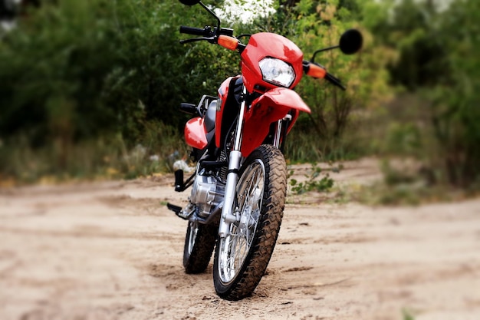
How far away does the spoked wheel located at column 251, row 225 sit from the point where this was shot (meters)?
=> approx. 3.35 m
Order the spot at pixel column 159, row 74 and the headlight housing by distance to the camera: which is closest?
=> the headlight housing
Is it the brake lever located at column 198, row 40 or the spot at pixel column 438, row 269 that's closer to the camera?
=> the spot at pixel column 438, row 269
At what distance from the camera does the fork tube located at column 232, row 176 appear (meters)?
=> approx. 3.39 m
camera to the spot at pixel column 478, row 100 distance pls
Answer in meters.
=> approx. 2.36 m
